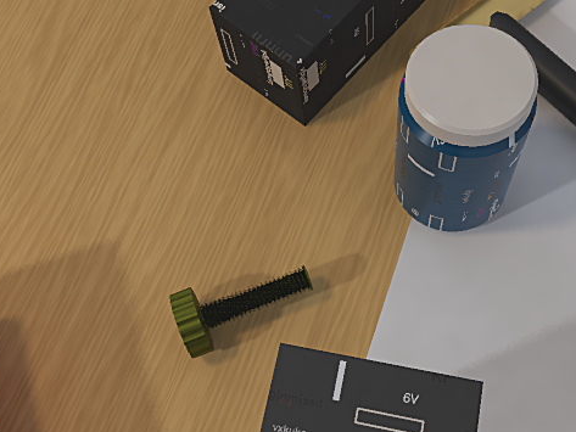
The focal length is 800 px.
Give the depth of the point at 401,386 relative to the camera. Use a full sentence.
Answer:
Seen from the camera, the point at 401,386 lies at a depth of 245 mm.
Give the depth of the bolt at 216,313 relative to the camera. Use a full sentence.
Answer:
Seen from the camera, the bolt at 216,313 lies at a depth of 454 mm.
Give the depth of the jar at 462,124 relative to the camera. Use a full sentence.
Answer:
Seen from the camera, the jar at 462,124 lies at a depth of 373 mm.
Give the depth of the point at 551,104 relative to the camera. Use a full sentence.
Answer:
Seen from the camera, the point at 551,104 lies at a depth of 501 mm.
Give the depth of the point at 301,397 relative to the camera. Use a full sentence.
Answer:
Seen from the camera, the point at 301,397 lies at a depth of 247 mm.
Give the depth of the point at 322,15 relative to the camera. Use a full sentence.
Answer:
Seen from the camera, the point at 322,15 lies at a depth of 471 mm.
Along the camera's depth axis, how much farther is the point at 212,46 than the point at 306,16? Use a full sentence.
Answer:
Taking the point at 306,16 as the reference, the point at 212,46 is farther away by 83 mm.
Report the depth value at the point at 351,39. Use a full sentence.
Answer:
The point at 351,39 has a depth from the camera of 495 mm.
